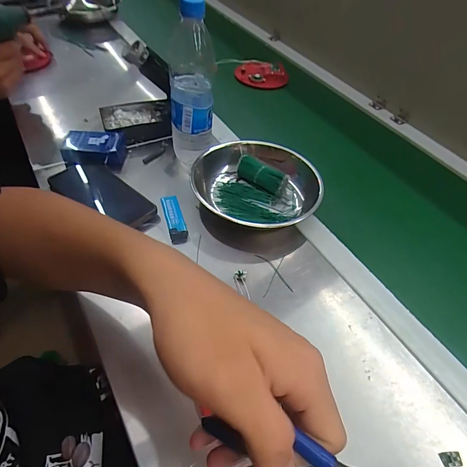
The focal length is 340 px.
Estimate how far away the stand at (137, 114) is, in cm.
55.5
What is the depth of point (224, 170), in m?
0.468
